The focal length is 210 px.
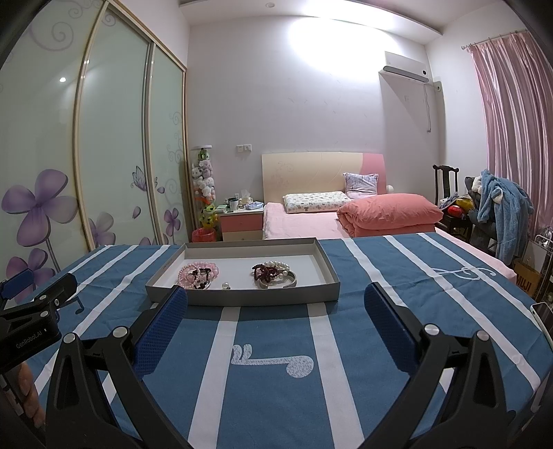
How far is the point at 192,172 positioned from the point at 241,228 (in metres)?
0.824

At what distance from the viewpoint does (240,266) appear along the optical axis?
1.479 ft

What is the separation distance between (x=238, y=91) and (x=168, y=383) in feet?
8.560

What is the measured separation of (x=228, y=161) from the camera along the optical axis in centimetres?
232.6

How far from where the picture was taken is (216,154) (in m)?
2.299

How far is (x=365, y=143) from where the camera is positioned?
2303mm

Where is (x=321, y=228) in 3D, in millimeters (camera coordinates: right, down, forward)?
(334, 27, 1576)

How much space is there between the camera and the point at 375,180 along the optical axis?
89.62 inches

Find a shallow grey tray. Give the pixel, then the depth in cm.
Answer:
(242, 298), 30.8 cm

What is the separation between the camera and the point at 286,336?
0.828 ft

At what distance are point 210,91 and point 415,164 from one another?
2.794 m

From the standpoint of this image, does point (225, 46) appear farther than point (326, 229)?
Yes

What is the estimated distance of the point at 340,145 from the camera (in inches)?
90.90

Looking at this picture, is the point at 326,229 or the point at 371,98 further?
the point at 371,98

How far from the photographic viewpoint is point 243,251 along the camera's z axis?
19.63 inches

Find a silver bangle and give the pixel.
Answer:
(293, 281)

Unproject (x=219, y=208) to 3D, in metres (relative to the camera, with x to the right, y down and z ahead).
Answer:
(-0.622, -0.175, 2.266)

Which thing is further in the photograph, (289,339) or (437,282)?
(437,282)

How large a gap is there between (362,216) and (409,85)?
2434 millimetres
